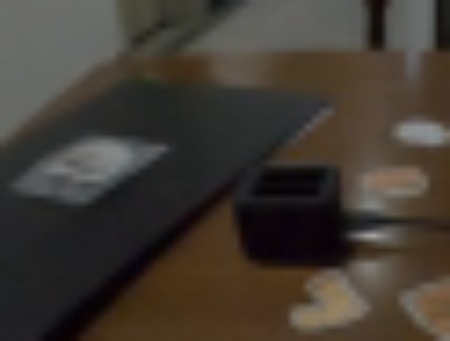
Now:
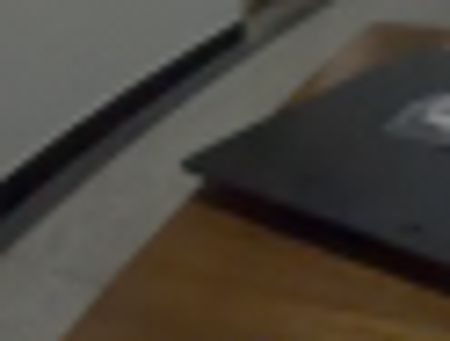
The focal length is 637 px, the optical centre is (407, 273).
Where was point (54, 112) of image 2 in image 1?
out of view
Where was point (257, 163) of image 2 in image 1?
out of view
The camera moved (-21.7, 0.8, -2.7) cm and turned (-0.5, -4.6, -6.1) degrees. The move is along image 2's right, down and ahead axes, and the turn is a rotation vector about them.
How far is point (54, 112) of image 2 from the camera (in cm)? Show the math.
Match in image 1: out of view, so can't triangulate
Depth by eye ≈ 173.6 cm
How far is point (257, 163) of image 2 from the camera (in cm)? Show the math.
Match in image 1: out of view, so can't triangulate
Depth by eye ≈ 36.8 cm
